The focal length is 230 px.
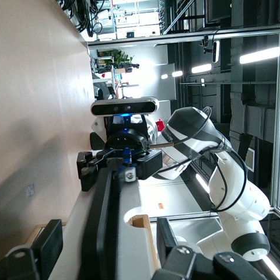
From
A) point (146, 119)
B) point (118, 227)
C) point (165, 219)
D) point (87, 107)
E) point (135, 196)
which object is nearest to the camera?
point (165, 219)

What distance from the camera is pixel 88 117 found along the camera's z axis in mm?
1130

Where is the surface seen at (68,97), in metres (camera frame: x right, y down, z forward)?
(-0.238, -0.140, 0.737)

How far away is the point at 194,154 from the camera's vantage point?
1.716 ft

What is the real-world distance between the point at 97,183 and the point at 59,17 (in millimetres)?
681

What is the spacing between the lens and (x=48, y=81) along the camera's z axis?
0.548 meters

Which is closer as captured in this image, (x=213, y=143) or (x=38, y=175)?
(x=38, y=175)

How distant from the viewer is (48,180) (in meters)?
0.482

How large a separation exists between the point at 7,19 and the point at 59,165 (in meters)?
0.343

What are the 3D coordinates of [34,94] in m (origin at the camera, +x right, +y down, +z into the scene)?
(-0.216, -0.093, 0.450)

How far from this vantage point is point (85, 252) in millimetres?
145

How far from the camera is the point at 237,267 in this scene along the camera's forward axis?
98 mm

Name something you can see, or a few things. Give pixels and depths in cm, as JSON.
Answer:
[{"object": "handle", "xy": [105, 198], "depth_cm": 21.5}]

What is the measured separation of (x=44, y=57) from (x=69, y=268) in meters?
0.512

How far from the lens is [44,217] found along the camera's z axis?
440 mm

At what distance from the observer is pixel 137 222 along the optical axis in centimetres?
22.4

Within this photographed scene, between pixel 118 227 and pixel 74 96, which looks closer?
pixel 118 227

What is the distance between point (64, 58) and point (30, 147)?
43.5cm
